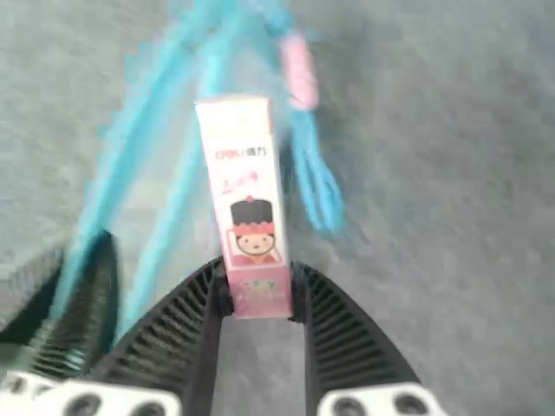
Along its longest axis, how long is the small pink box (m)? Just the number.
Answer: 0.07
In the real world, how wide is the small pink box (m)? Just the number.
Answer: 0.02
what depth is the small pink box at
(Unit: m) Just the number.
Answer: 0.11
